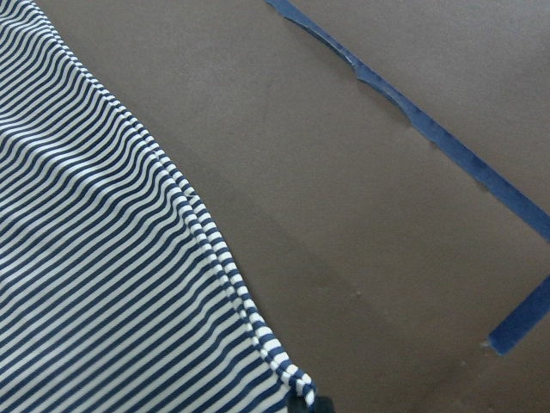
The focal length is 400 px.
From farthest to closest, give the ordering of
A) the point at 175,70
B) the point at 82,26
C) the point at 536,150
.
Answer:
the point at 82,26 → the point at 175,70 → the point at 536,150

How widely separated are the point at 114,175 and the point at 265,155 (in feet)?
0.28

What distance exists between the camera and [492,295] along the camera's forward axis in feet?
0.60

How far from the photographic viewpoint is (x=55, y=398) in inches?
7.45

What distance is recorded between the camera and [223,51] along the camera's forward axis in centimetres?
24.7

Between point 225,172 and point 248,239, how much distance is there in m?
0.04

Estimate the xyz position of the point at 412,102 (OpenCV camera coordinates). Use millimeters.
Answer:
(75, -56, 218)

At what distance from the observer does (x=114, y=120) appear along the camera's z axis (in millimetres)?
231

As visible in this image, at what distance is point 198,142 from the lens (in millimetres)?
230

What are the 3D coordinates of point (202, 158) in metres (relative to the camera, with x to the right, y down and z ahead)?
(-0.042, -0.026, 0.227)

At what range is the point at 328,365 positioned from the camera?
18.4 cm

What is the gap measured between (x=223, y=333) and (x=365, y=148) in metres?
0.12

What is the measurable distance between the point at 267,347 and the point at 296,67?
0.16m

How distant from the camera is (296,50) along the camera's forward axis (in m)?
0.24

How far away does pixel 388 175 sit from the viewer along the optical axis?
207 mm

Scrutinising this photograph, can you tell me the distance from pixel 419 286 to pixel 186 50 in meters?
0.20

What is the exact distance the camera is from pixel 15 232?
221mm

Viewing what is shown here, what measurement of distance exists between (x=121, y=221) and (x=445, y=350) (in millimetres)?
172

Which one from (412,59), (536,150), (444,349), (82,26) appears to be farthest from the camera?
(82,26)

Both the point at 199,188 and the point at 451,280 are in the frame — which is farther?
the point at 199,188

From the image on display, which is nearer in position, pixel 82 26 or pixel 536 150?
pixel 536 150

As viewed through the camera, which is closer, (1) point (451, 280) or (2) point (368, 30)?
(1) point (451, 280)

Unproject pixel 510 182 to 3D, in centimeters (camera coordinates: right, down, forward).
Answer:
(11.6, -1.1, 19.7)
